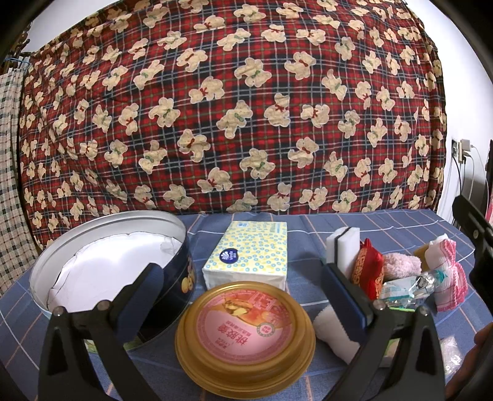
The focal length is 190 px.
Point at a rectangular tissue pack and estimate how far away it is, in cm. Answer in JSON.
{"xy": [250, 251], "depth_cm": 22.3}
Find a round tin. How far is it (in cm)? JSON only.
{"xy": [245, 339], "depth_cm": 11.5}
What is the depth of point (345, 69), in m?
0.315
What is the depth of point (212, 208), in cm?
46.0
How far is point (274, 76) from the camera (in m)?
0.325
